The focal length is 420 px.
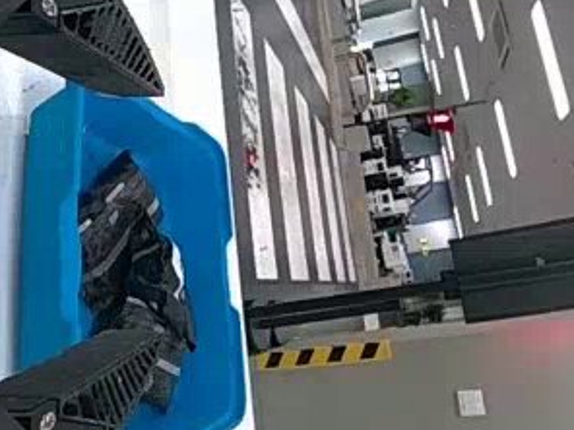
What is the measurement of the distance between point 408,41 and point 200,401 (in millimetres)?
7635

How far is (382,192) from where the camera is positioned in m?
7.760

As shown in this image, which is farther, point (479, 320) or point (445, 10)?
point (445, 10)

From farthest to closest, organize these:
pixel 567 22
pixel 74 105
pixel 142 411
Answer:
pixel 567 22 → pixel 142 411 → pixel 74 105

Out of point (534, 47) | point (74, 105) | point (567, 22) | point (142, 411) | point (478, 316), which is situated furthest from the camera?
point (534, 47)

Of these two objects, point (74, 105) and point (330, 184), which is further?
point (330, 184)

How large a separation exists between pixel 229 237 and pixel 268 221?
8.646 feet

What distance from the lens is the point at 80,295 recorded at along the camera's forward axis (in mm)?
371

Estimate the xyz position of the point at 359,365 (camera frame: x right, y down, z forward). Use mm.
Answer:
(405, 835, 2317)

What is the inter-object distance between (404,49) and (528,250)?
6.375 metres

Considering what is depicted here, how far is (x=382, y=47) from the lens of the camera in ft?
23.575

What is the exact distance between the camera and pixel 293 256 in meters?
3.610

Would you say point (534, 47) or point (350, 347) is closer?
point (350, 347)

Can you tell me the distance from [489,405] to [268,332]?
1325 mm

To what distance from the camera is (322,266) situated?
4577mm

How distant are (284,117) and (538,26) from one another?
2763mm

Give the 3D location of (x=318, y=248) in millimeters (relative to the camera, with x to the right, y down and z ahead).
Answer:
(348, 363, 4512)

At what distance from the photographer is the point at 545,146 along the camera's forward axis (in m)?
4.551

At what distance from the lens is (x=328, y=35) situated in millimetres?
7036

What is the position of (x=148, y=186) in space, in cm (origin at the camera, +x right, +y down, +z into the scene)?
(-13.5, -2.8, 42.3)

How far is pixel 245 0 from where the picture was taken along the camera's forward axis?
357.3cm

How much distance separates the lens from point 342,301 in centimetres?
167.5

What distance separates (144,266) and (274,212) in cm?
293.5
